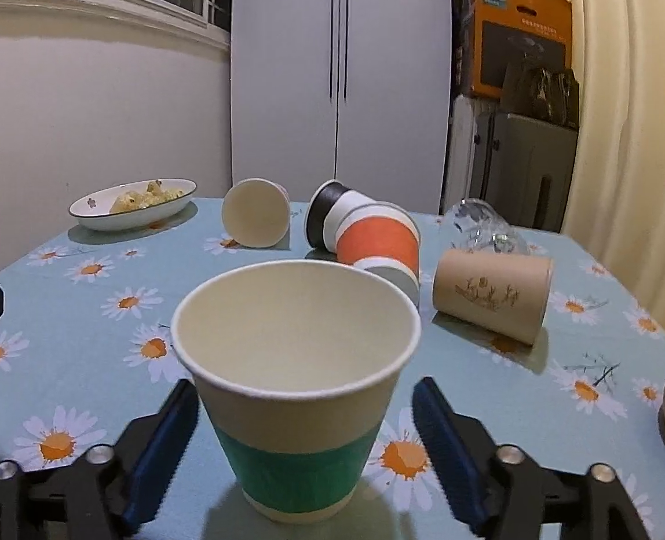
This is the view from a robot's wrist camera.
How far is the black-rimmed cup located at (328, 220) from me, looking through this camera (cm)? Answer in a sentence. I'd estimate 34.1 cm.
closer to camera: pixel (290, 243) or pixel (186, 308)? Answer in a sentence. Pixel (186, 308) is nearer the lens.
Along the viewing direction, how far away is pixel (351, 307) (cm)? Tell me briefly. About 13.0 cm.
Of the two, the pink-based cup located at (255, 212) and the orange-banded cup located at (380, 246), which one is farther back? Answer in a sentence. My answer is the pink-based cup.
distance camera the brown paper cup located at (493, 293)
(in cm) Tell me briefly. Approximately 23.2 cm.
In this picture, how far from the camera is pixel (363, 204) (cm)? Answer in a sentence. It's roughly 30.5 cm from the lens.
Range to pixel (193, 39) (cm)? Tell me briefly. Close to 112.3 cm.
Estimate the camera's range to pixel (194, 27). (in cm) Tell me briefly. Maybe 108.9 cm.
